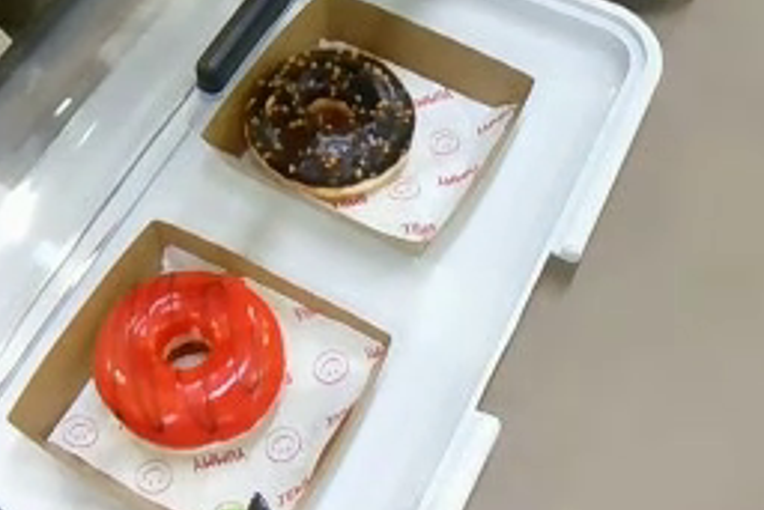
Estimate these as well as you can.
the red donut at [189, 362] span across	89 millimeters
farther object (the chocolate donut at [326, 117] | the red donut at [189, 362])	The chocolate donut
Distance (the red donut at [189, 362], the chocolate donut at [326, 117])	160 millimeters
